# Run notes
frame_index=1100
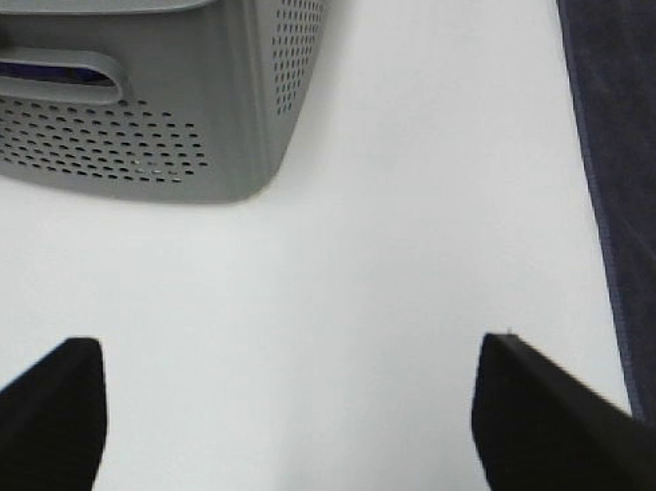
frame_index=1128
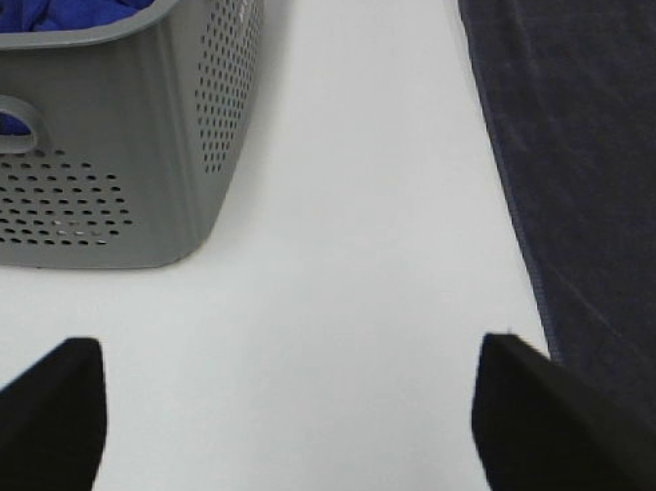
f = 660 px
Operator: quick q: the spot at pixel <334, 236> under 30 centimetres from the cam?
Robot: nope
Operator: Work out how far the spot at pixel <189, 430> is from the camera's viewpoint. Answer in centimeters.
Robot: about 36.6 centimetres
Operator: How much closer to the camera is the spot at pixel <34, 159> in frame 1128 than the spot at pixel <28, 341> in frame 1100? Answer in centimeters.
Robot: 7.4 centimetres
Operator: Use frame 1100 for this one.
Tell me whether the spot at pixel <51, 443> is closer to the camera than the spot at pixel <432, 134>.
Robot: yep
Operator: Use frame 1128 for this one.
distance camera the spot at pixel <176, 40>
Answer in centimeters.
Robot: about 30.4 centimetres
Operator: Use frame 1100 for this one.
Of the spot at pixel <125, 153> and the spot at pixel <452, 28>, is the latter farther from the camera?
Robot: yep
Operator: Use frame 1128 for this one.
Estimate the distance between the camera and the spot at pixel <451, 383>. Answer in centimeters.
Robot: about 38.7 centimetres
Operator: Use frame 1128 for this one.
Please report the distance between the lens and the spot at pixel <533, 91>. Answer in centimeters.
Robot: about 53.5 centimetres
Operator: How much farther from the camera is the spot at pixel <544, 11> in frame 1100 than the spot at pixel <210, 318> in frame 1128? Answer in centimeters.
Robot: 11.4 centimetres
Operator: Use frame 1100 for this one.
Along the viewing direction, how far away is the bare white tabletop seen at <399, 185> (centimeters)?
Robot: about 44.9 centimetres
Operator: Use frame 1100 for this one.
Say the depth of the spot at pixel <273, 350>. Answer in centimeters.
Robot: about 39.8 centimetres
